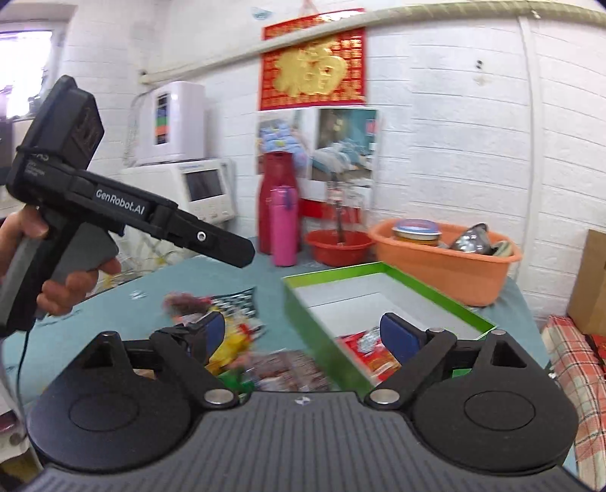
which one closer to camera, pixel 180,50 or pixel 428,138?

Pixel 428,138.

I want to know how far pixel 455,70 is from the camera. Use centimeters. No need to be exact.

57cm.

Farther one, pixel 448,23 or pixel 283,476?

Pixel 448,23.

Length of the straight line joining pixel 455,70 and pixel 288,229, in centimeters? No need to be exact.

63cm.

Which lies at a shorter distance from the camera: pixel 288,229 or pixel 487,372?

Pixel 487,372.

